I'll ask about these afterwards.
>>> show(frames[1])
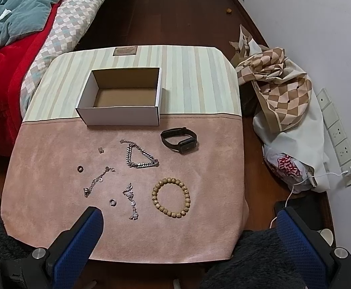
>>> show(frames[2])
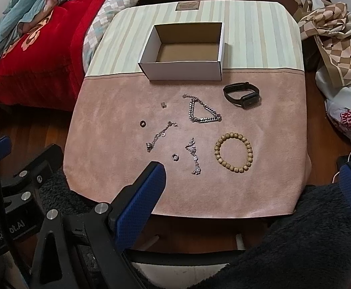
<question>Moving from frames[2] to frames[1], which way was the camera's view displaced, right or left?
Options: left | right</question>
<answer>right</answer>
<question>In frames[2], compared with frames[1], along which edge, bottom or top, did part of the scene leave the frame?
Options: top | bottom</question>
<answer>top</answer>
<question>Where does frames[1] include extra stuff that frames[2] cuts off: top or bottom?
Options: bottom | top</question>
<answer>top</answer>
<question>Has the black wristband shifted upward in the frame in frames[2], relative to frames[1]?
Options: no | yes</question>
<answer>yes</answer>
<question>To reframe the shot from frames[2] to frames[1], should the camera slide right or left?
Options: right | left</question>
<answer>right</answer>
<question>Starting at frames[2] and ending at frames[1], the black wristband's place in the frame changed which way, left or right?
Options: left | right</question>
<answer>left</answer>
